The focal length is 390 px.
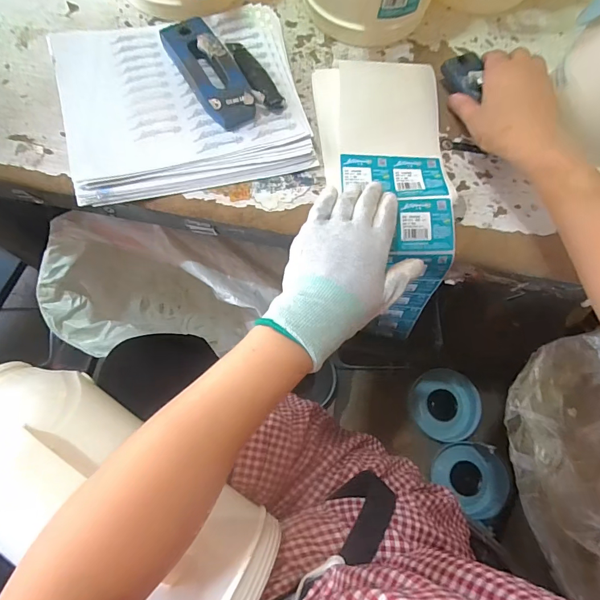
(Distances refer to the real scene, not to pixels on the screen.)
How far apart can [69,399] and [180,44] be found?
0.380 meters

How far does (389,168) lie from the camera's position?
41.4 cm

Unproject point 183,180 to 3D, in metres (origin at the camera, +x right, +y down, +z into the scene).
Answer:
(-0.119, -0.122, 0.394)

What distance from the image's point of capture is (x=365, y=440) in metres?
0.527

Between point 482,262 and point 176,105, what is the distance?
36.5cm

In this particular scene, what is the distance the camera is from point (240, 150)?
1.305 ft

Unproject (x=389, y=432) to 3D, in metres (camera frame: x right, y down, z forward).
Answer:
(0.202, 0.301, 0.876)

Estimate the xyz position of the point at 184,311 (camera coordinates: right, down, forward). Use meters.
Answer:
(-0.229, 0.022, 0.764)

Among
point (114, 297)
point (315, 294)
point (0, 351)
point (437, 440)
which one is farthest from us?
point (0, 351)

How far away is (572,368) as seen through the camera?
0.479 meters

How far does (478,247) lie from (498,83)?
155mm

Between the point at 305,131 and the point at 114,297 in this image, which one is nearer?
the point at 305,131

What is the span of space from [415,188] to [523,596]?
1.135 feet

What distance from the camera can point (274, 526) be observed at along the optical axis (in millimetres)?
383

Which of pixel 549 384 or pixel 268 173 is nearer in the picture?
pixel 268 173

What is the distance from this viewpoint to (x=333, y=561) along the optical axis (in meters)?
0.361

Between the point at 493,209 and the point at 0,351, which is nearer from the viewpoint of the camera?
the point at 493,209

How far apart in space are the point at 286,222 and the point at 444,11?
0.370 meters

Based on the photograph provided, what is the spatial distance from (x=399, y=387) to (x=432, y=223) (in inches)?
23.39

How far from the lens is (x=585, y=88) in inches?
15.12

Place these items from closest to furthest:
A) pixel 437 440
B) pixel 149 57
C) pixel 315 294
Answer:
pixel 315 294 < pixel 149 57 < pixel 437 440

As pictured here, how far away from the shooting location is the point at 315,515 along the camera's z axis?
412 millimetres

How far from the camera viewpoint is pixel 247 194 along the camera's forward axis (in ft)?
1.300
